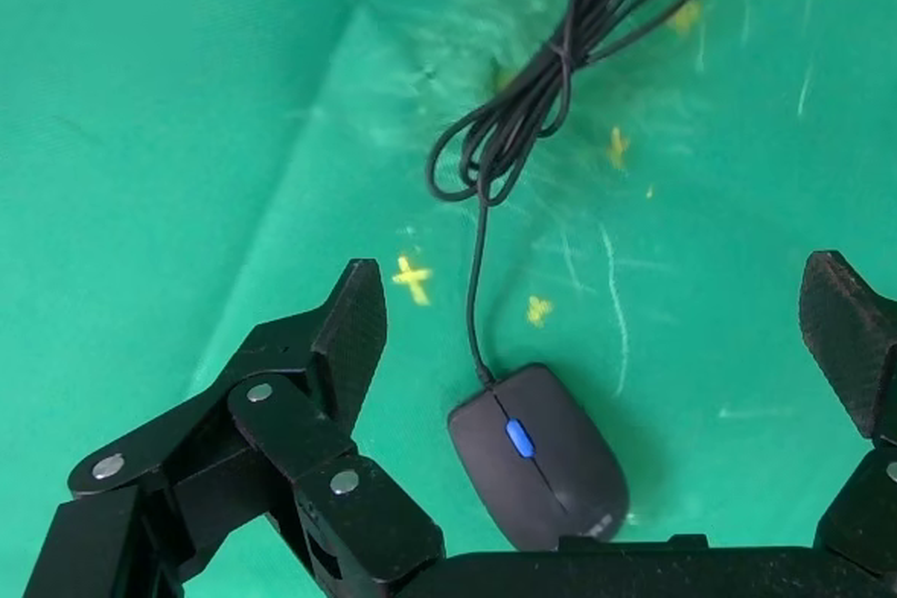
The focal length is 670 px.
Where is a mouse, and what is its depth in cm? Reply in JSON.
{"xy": [533, 452], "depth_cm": 28.7}
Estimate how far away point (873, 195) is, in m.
0.32
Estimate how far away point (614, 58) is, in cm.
25.9
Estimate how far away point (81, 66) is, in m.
0.21
